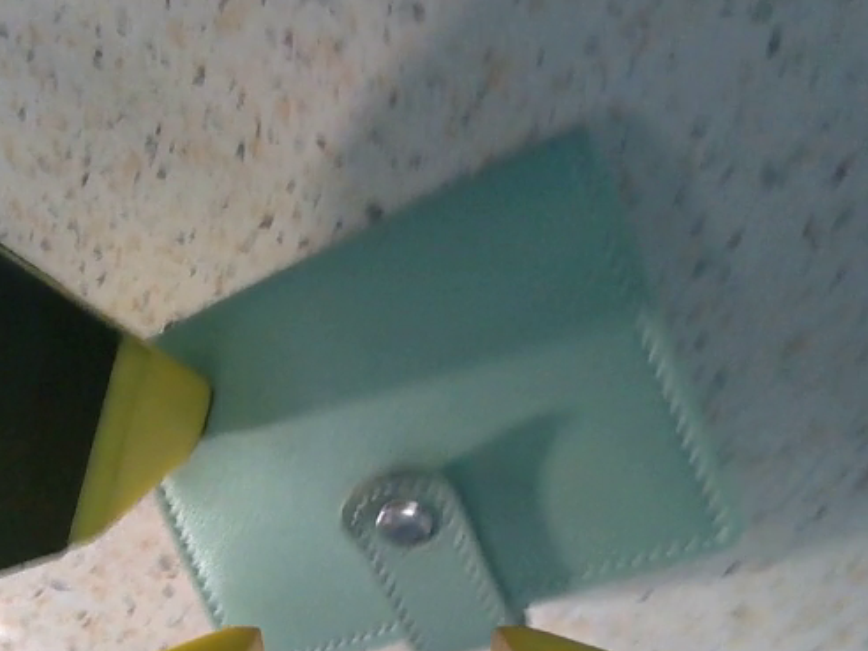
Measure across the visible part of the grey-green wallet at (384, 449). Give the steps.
Physical size ≈ 10.1 cm
Edges: (176, 539), (661, 331)
Size in pixels = √((661 - 176)² + (539 - 331)²) = 528 px
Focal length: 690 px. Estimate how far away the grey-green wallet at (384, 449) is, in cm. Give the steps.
Distance = focal length × physical size / size in pixels = 690 × 10.1 / 528 = 13.2 cm
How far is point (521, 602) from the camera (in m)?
0.130
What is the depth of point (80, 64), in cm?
14.7
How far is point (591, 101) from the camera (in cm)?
12.3
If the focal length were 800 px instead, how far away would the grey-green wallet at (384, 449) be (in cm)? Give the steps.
Distance = focal length × physical size / size in pixels = 800 × 10.1 / 528 = 15.3 cm
